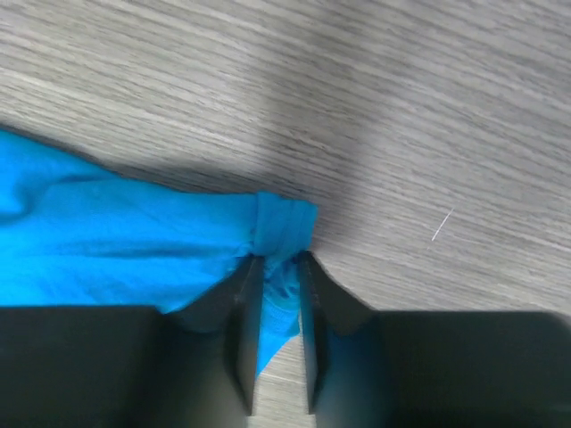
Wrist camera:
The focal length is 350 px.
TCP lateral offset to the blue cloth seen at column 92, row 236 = Left: 7.7 centimetres.
